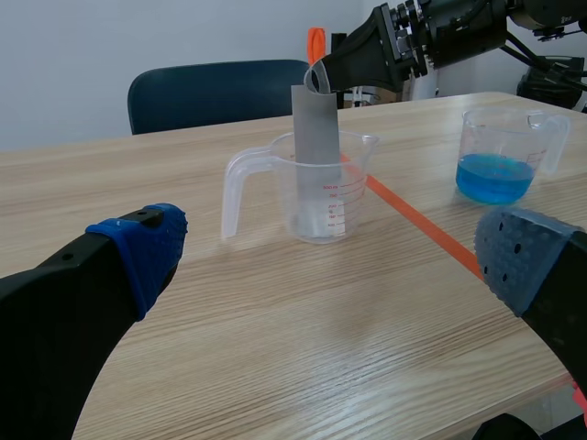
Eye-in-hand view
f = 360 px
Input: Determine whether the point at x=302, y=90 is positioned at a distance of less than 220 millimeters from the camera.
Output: nope
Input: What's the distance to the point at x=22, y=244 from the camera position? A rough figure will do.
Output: 352 millimeters
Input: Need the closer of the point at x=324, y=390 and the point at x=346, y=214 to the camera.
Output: the point at x=324, y=390
